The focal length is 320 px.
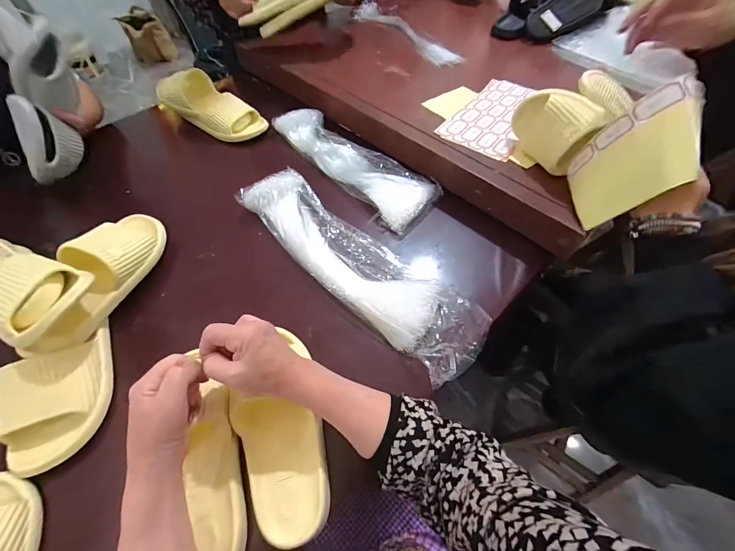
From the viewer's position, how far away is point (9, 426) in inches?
14.82

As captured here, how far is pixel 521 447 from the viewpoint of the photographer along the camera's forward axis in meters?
1.039

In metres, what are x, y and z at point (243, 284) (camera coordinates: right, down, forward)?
(-0.212, 0.015, 0.550)

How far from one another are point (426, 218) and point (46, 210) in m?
0.786

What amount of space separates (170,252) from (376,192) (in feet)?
1.249

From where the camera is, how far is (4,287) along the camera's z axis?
0.400 meters

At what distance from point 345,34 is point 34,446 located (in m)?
1.122

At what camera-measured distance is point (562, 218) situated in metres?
0.507

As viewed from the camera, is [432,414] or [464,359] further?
[464,359]

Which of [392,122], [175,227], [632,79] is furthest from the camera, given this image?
[632,79]

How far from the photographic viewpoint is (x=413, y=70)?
807 mm

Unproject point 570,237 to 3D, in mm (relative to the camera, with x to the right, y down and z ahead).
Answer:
(319, -60, 505)

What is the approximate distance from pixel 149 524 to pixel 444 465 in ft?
0.894

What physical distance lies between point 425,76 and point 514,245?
48.2 centimetres

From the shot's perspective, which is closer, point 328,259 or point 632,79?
point 328,259

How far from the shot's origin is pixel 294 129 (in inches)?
29.20

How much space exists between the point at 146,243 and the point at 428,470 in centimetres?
52.8

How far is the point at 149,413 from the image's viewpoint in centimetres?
30.0

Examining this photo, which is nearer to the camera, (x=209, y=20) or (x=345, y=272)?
(x=345, y=272)

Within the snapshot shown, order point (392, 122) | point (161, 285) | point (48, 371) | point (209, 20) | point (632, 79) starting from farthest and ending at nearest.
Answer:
1. point (209, 20)
2. point (632, 79)
3. point (392, 122)
4. point (161, 285)
5. point (48, 371)

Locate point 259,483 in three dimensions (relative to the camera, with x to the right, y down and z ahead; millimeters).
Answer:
(-120, 232, 358)

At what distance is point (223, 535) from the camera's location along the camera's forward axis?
333mm

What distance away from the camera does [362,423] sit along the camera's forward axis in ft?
1.153
